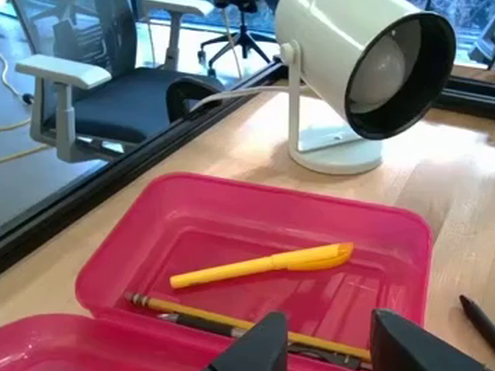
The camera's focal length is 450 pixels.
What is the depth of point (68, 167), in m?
2.090
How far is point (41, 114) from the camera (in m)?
1.366
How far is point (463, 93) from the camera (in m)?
0.570
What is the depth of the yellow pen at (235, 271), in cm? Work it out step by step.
Physical span ≈ 13.4 cm
Edges: (171, 283), (351, 252)
Span in pixels = √((351 - 171)² + (283 - 252)²) = 183 px
Depth = focal length · physical span / span in pixels = 450 · 13.4 / 183 = 33.0 cm
